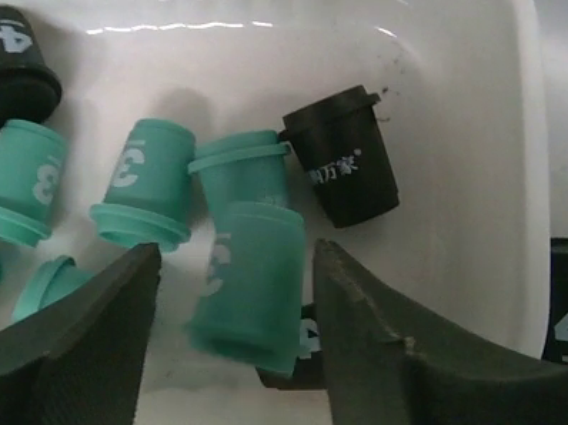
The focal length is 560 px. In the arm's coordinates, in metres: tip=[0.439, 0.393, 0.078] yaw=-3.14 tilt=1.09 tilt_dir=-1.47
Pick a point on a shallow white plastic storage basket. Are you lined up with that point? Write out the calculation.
Shallow white plastic storage basket: at (213, 10)
Spot straight below the gripper: (214, 259)
Error right in the picture ~ -0.013 m
Error up in the picture ~ 0.101 m
Picture right, in the arm's axes = (cos(yaw), sin(yaw)) = (cos(-3.14), sin(-3.14)) = (-1.000, -0.002)
Picture up, in the arm's axes = (-sin(yaw), cos(yaw)) = (0.002, -1.000)
Move = error right * picture right + error up * picture up = -0.013 * (-1.000, -0.002) + 0.101 * (0.002, -1.000) = (0.013, -0.101) m
Goal = tip + move = (0.439, 0.393) + (0.013, -0.101) = (0.452, 0.292) m
Length of the move = sqrt(0.013**2 + (-0.101)**2) = 0.102 m
Lined up (within 0.02 m)? 0.102 >= 0.02, so no
